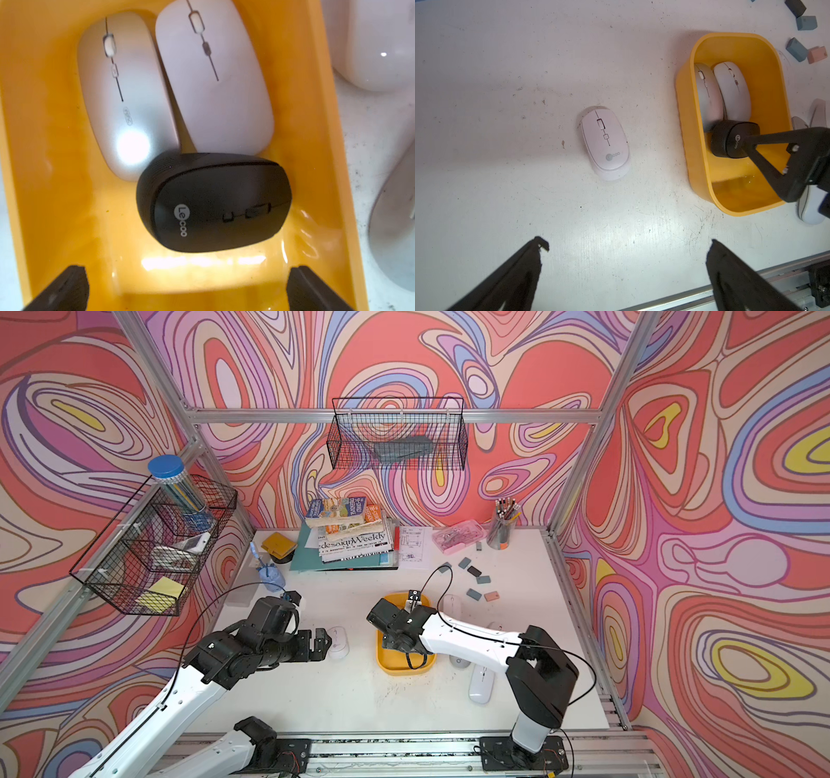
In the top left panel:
The photo places the silver mouse located at <121, 91> at a depth of sixteen centimetres.
The object referred to as the black mouse located at <213, 202> is roughly ten centimetres long.
The z-distance from the camera to the white mouse located at <213, 73> is sixteen centimetres.
